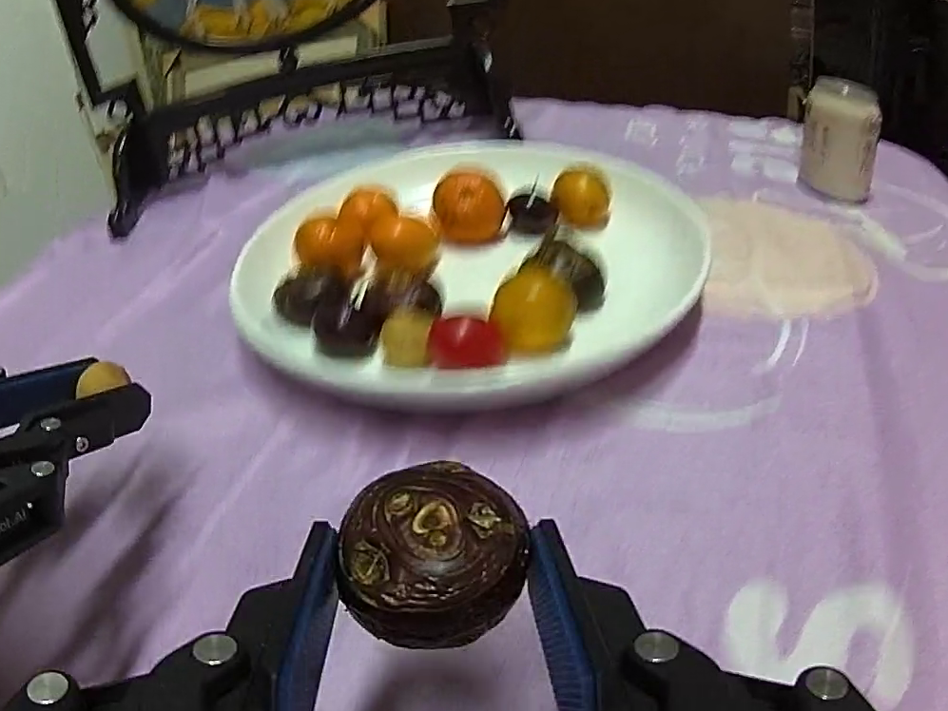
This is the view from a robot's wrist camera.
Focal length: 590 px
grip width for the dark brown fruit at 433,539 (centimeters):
3.7
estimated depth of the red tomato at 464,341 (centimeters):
23.6
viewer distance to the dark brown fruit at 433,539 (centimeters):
10.8
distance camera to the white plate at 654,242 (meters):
0.308
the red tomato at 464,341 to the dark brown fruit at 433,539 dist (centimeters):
13.7
